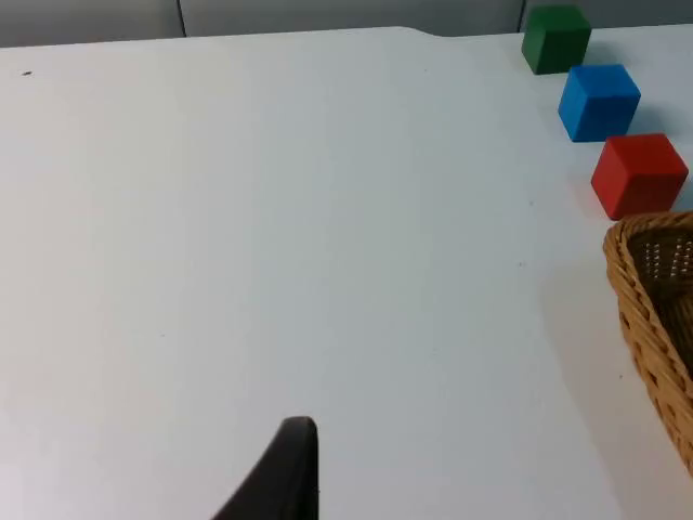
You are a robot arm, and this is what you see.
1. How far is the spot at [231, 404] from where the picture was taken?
441 mm.
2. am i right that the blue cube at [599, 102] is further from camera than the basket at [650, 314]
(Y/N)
Y.
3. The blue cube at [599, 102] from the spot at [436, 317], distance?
265 mm.
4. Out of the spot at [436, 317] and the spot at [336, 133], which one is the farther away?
The spot at [336, 133].
